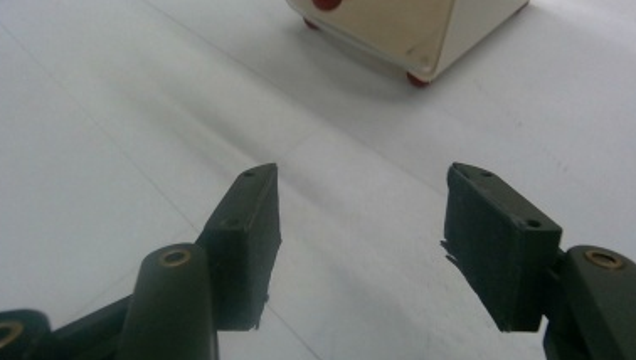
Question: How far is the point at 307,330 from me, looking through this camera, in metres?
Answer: approx. 0.143 metres

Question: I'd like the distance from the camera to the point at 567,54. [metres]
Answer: approx. 0.238 metres

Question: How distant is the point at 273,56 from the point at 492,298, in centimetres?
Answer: approx. 21.1 centimetres

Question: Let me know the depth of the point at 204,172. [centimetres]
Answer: approx. 19.0 centimetres

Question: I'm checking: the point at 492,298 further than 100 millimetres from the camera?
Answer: nope

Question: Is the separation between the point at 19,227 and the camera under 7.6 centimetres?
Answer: nope

